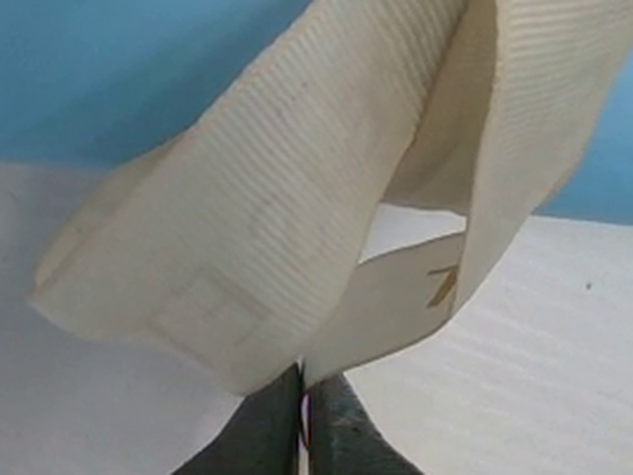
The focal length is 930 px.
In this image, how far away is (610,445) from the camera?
19.2 centimetres

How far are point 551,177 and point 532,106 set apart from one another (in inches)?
0.59

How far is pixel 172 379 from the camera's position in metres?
0.176

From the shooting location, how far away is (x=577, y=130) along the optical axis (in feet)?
0.366

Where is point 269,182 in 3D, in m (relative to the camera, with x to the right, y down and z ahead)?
(-0.005, -0.006, 0.103)

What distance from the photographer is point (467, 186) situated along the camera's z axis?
11.6cm

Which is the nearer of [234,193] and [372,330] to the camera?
[234,193]

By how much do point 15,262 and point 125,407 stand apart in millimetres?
35

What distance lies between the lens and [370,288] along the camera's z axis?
13.2 centimetres

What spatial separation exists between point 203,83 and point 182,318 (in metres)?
0.028

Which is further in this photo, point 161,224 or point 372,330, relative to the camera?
point 372,330

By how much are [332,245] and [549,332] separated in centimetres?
9.0

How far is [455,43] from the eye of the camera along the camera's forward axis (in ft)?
0.340

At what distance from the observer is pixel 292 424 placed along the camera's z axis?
0.116m

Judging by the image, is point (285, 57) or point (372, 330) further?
point (372, 330)

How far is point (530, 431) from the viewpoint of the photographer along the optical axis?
0.189m

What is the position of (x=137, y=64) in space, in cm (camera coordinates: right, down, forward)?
(-2.0, -1.9, 10.3)

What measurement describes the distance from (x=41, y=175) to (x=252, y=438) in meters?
0.079

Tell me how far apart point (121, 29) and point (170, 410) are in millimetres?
95

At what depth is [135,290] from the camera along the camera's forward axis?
4.27 inches

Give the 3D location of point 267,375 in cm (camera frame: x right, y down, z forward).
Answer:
(-0.6, 1.7, 11.6)
